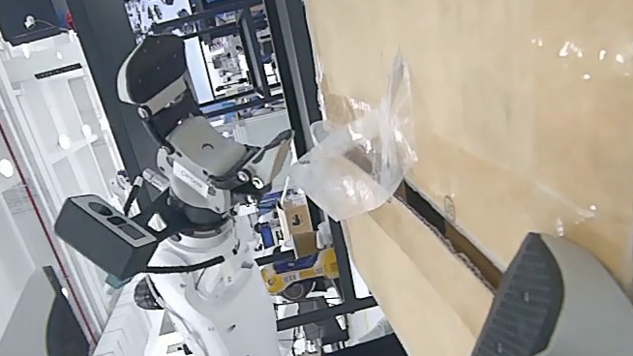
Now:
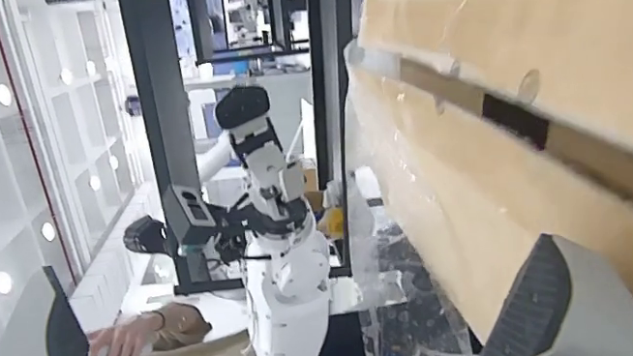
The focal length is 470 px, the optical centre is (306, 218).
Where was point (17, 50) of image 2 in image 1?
[15, 124]
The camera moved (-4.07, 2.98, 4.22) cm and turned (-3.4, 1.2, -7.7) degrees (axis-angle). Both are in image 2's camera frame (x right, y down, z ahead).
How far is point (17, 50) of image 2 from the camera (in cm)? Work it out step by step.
Same point in image 1: (15, 124)
Lens distortion: too large to triangulate
Depth ≈ 456.4 cm
